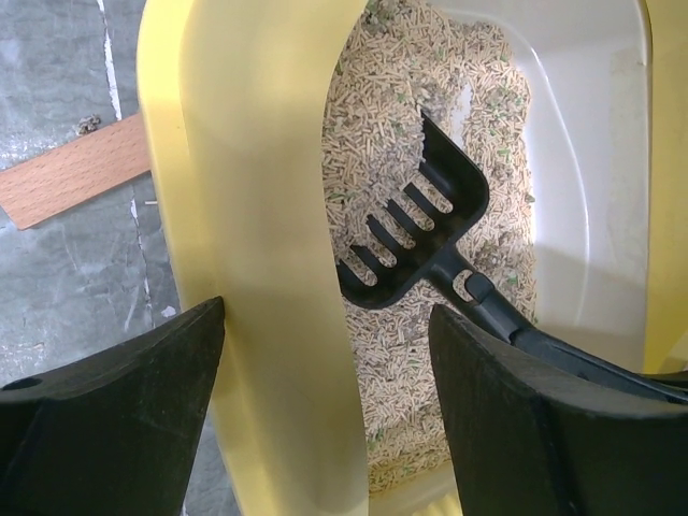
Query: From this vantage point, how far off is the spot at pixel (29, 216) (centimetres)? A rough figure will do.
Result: 19 cm
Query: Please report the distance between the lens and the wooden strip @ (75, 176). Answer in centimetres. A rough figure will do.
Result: 19 cm
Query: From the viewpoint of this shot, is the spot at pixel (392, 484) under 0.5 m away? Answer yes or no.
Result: yes
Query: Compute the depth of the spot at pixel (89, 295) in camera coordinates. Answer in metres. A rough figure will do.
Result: 0.21 m
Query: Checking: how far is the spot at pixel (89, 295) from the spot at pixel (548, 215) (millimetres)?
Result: 302 mm
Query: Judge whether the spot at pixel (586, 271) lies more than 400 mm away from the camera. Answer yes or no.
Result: no
